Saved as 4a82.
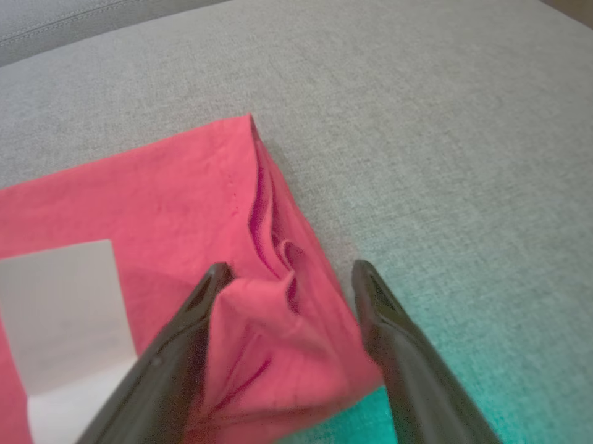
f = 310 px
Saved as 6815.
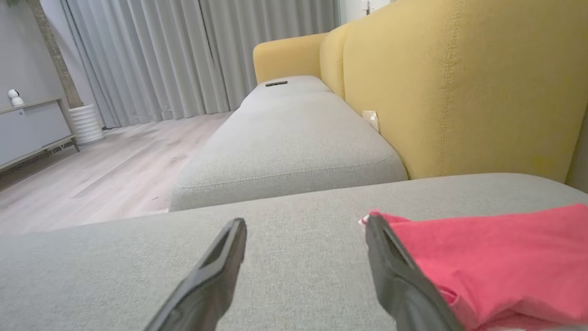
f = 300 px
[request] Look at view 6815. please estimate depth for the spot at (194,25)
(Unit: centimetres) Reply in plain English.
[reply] The distance from the camera to the spot at (194,25) is 353.8 centimetres.
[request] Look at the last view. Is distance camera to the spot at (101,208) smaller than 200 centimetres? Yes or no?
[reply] yes
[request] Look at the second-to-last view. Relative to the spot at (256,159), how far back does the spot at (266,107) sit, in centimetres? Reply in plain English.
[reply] From the camera, the spot at (266,107) is more distant than the spot at (256,159) by 4.2 centimetres.
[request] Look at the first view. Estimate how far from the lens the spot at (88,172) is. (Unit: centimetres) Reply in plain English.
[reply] The camera depth at the spot at (88,172) is 11.9 centimetres.
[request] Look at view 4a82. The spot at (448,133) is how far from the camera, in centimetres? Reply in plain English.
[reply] The distance from the camera to the spot at (448,133) is 14.1 centimetres.
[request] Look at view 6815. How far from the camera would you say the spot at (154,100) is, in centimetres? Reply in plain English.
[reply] By my estimate, the spot at (154,100) is 379.0 centimetres from the camera.
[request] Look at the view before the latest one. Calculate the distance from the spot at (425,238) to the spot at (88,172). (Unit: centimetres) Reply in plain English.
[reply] The spot at (425,238) and the spot at (88,172) sit about 13.3 centimetres from each other.
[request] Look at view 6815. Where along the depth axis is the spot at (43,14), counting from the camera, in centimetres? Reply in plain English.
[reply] Relative to the camera, the spot at (43,14) sits at a depth of 290.1 centimetres.
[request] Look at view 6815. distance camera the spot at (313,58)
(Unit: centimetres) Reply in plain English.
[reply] Seen from the camera, the spot at (313,58) lies at a depth of 279.0 centimetres.
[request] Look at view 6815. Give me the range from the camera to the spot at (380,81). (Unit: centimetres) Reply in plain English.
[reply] The distance from the camera to the spot at (380,81) is 90.2 centimetres.
